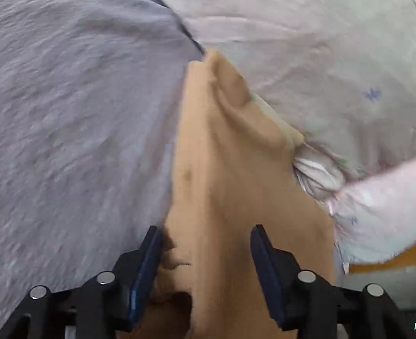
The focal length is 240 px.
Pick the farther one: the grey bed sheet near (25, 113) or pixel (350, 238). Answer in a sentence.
For the grey bed sheet near (25, 113) versus pixel (350, 238), the deeper object is pixel (350, 238).
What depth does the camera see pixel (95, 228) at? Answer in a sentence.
From the viewpoint of this photo, pixel (95, 228) is 0.095 m away.
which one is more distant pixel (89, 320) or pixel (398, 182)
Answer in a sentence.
Of pixel (89, 320) and pixel (398, 182), the camera is farther from pixel (398, 182).
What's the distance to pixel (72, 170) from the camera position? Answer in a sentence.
In camera coordinates, pixel (72, 170) has a depth of 0.094 m.
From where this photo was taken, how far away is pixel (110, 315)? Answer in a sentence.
From the viewpoint of this photo, pixel (110, 315) is 0.060 m away.
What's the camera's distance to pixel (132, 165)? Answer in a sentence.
The depth of pixel (132, 165) is 0.121 m.
